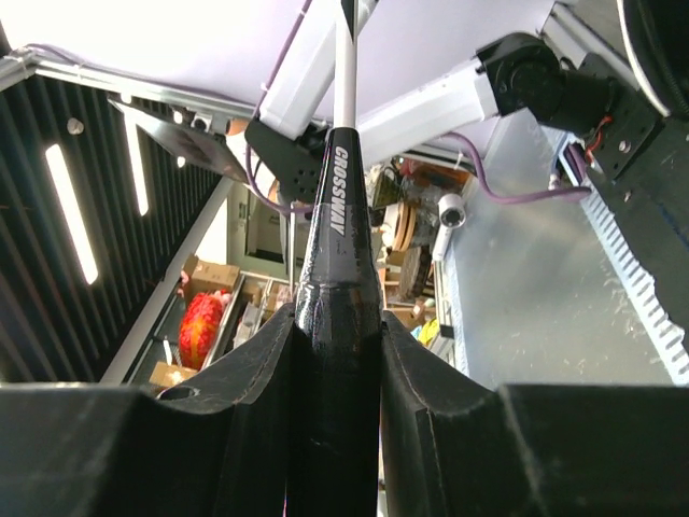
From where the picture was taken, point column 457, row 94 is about 0.45 m away.
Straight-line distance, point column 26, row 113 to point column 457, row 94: 3.24 m.
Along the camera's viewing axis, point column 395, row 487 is 0.08 m out.
